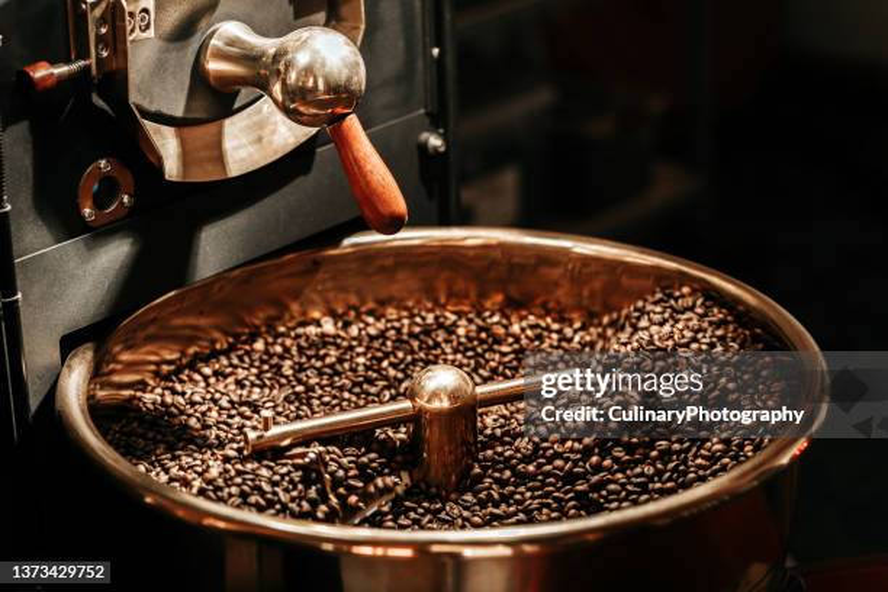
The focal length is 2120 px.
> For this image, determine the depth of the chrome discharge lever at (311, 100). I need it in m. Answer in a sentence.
It's roughly 1.49 meters from the lens.
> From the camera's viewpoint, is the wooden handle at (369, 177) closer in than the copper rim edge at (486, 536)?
nope
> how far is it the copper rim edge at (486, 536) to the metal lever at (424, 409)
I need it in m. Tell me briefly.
0.19 meters
